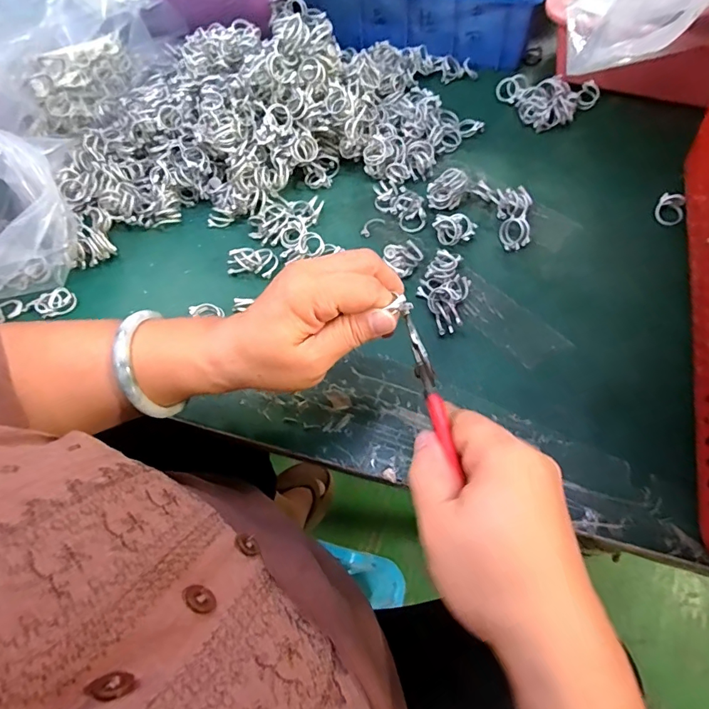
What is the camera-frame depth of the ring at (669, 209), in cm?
41.4
